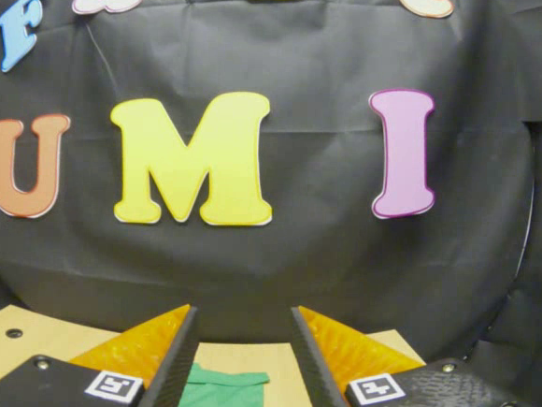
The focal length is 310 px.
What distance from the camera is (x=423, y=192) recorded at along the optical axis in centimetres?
62.3

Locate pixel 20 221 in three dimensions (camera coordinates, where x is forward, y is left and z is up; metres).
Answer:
(0.591, 0.662, -0.074)

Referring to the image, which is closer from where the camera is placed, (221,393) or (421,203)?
(221,393)

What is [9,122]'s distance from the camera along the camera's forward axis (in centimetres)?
56.3

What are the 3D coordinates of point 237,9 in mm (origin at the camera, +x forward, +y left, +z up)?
(601, 75, 547)

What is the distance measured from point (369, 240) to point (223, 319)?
396 millimetres

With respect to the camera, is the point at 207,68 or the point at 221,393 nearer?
the point at 221,393

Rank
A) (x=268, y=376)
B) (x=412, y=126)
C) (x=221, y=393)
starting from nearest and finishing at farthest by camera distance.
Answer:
1. (x=221, y=393)
2. (x=268, y=376)
3. (x=412, y=126)

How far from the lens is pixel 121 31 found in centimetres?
58.2

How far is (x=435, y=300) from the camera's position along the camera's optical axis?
0.679m

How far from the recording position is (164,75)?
60.7 centimetres

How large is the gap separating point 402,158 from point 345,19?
0.423m

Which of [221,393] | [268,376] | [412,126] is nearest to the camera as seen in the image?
[221,393]

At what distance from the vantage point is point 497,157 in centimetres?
63.2

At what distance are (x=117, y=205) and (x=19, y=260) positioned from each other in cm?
38.3

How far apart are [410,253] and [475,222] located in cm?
21.0

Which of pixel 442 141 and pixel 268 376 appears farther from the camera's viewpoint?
pixel 442 141

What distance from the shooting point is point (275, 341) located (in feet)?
2.247

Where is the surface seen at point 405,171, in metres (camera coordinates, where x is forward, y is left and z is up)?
(0.617, -0.300, 0.074)

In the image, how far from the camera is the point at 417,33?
0.606 m

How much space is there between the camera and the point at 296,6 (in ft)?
1.958

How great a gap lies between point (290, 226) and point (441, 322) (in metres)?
0.562

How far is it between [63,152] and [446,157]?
0.935 m
